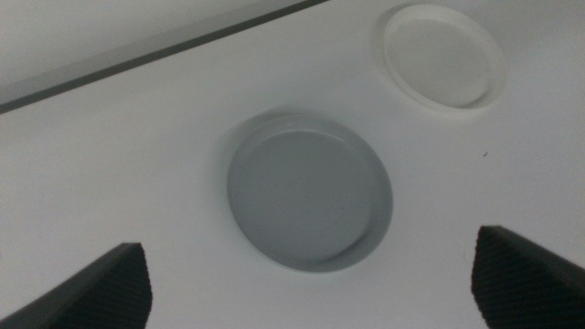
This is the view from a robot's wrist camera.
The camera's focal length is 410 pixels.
Operator: Under 40 cm from my fingertips to the grey bowl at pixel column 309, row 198?
Robot: Yep.
